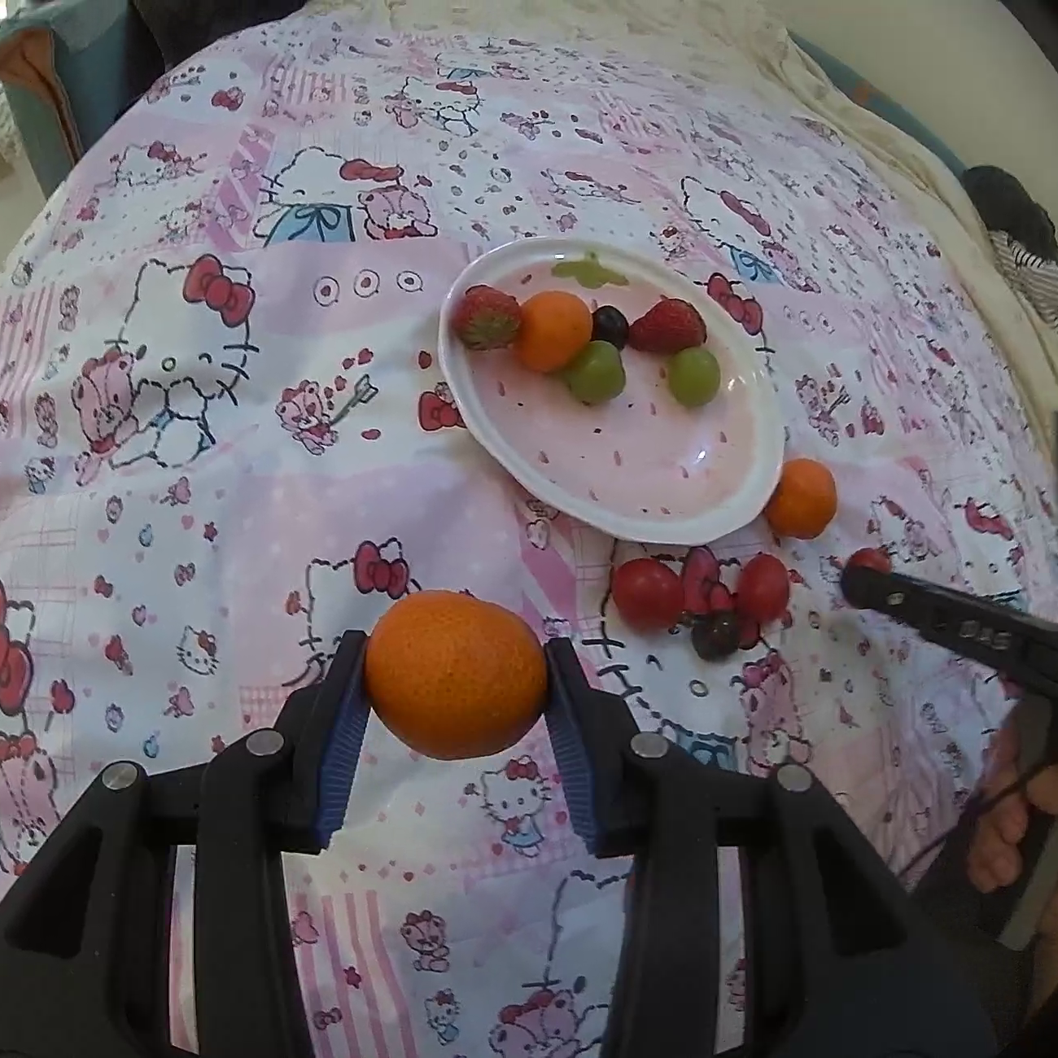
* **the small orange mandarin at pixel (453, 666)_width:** 39 mm
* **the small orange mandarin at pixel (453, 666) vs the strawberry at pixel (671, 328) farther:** the strawberry
